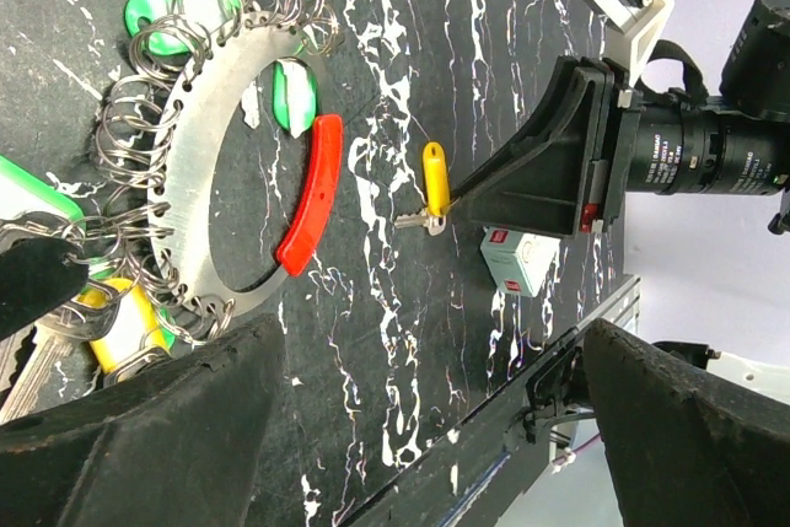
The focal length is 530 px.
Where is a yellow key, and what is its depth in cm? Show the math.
Location: (436, 175)
Edge pixels: (433, 142), (439, 217)
Span in pixels = sqrt((439 - 433)^2 + (217 - 142)^2) = 75 px
Real span: about 4.9 cm
Distance from the camera = focal length * real span / span in pixels = 530 * 4.9 / 75 = 34.6 cm
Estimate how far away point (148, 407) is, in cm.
8.1
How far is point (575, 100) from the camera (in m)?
0.29
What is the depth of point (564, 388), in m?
0.56
